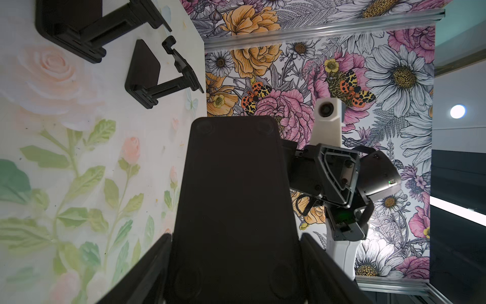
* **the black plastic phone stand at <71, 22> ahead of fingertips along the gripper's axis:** 196 millimetres
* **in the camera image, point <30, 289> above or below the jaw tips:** below
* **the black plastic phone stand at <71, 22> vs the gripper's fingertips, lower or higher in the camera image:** higher
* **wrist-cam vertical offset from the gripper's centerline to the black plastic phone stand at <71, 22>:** up 122 millimetres
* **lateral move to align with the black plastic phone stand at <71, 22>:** left 210 millimetres
